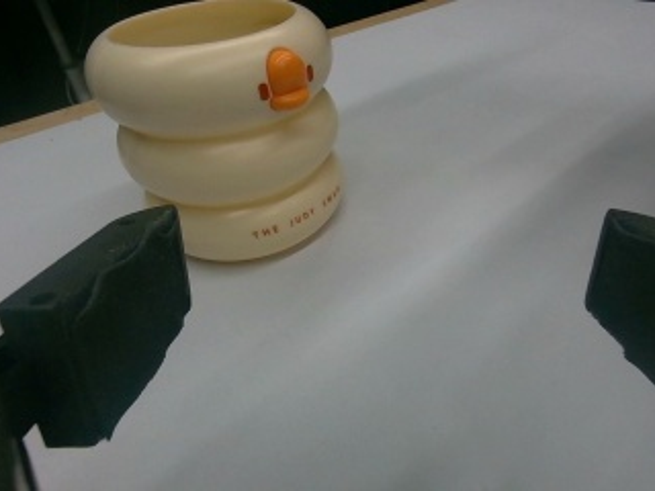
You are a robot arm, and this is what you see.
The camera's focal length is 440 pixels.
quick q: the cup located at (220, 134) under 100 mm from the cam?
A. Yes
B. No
B
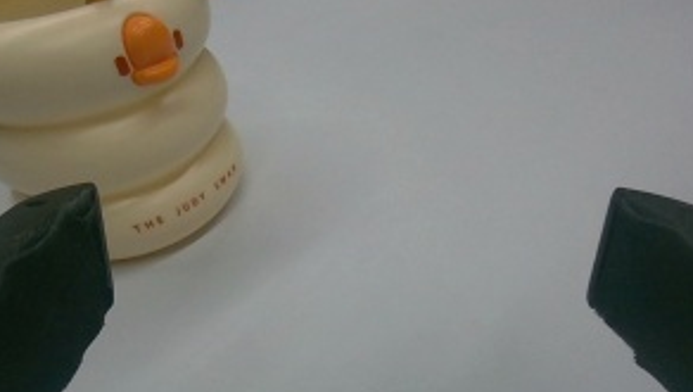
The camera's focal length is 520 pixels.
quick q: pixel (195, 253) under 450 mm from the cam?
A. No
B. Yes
B
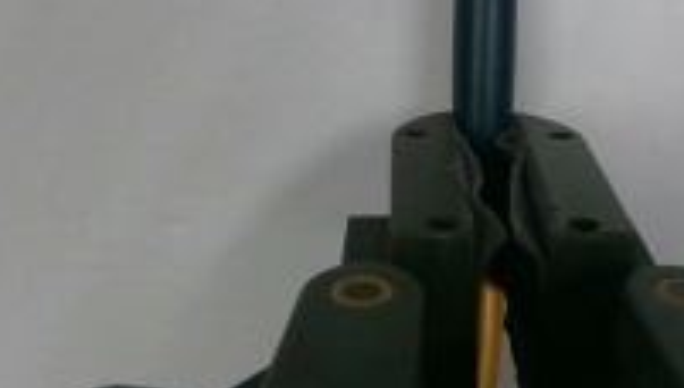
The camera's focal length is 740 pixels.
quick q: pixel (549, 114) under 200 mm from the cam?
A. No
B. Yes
B
